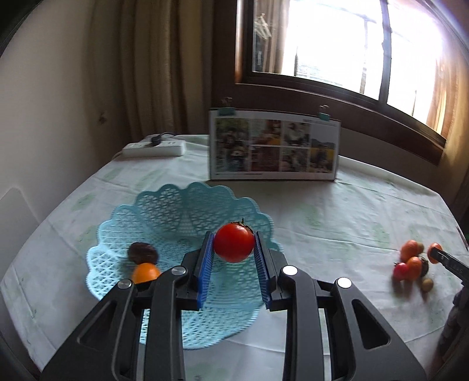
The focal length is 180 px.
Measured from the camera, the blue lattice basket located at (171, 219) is 255 mm away.
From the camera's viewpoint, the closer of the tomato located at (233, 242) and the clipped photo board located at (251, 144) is the tomato.
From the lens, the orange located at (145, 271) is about 161 mm away.
